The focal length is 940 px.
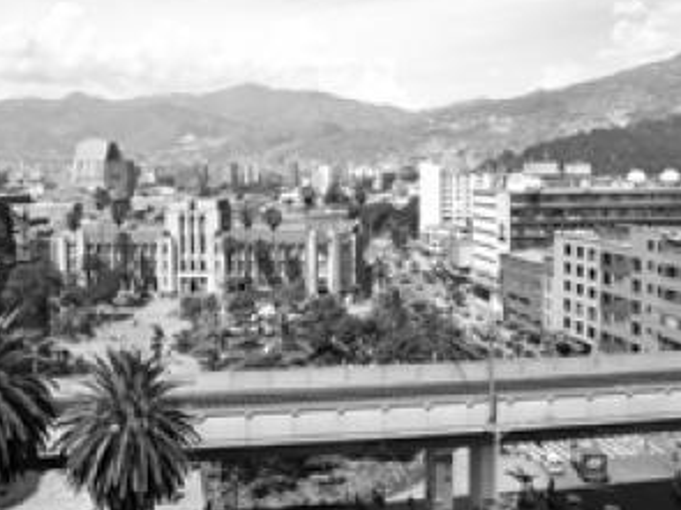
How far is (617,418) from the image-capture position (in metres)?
61.6

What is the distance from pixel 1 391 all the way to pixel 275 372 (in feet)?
74.3

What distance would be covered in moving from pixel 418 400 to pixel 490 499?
8909 mm

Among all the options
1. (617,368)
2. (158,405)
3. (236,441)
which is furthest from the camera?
(617,368)

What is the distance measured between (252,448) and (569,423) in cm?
1996

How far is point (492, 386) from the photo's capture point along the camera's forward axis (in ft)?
208

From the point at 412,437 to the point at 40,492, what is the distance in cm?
3306

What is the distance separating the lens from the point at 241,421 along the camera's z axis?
182ft

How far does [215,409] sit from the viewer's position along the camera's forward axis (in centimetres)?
5739

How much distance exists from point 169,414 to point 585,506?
43.3 m

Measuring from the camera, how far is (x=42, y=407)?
45.2 metres

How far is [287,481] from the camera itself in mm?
77208

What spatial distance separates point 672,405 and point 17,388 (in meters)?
40.8

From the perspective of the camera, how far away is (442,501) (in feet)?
205

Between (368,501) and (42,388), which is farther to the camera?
(368,501)

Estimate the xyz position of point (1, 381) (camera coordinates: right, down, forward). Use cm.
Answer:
(-1617, 604, 4360)

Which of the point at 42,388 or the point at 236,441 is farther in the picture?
the point at 236,441

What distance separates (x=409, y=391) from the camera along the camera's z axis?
6284 cm

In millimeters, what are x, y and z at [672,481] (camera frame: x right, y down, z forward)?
(27418, 18905, 83629)

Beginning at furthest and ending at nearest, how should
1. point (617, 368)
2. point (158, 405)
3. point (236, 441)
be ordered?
point (617, 368) > point (236, 441) > point (158, 405)

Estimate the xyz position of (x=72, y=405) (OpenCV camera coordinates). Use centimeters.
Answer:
(-1349, 751, 4638)

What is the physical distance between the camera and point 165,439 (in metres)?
43.8
